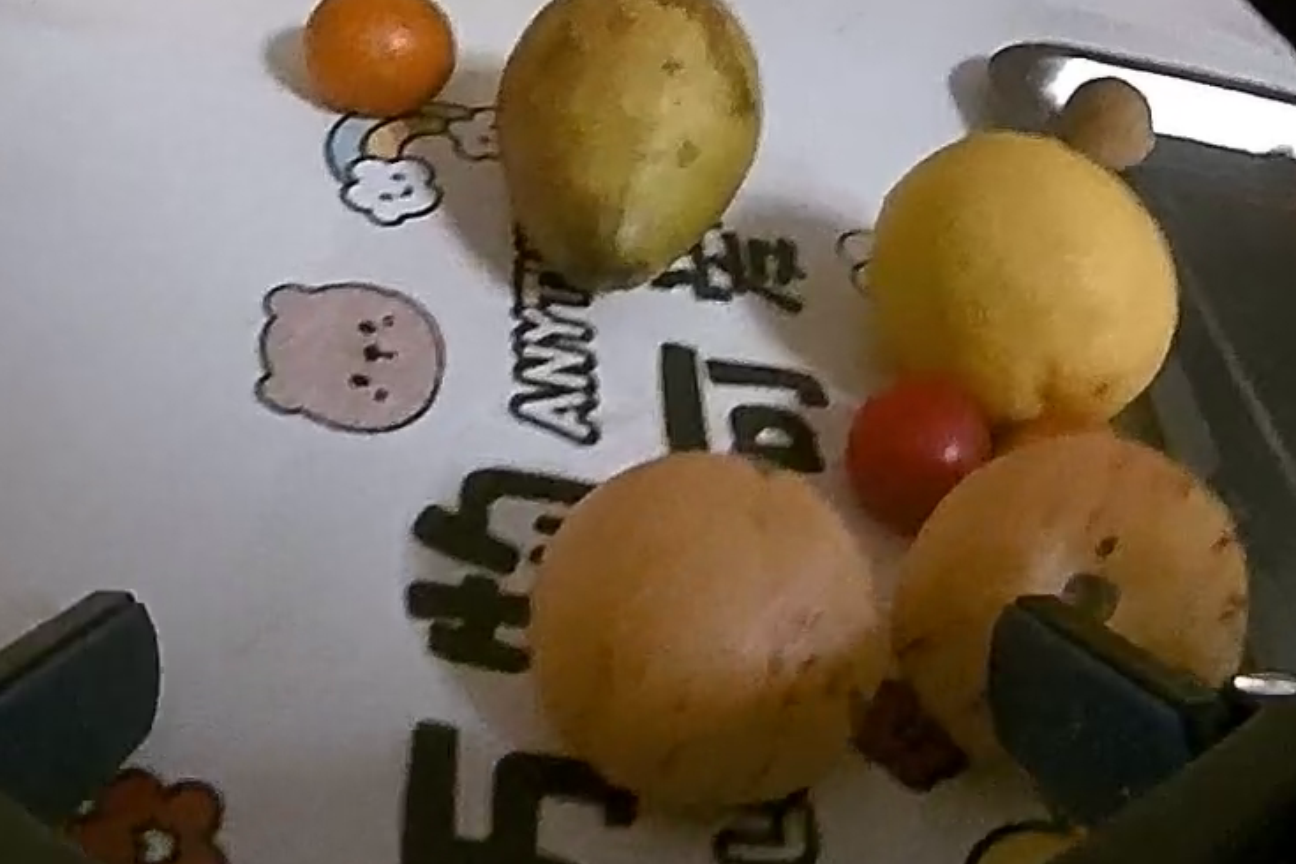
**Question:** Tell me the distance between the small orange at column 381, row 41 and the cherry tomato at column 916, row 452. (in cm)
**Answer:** Approx. 14.1 cm

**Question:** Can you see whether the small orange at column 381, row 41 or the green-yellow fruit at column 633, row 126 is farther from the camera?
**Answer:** The small orange

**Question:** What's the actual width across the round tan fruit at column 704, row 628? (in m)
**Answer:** Approx. 0.045 m

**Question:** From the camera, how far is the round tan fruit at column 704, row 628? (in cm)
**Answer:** Approx. 14.8 cm

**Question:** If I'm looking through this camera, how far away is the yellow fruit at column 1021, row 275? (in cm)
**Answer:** Approx. 21.4 cm

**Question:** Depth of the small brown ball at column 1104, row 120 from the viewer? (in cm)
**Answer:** Approx. 34.4 cm

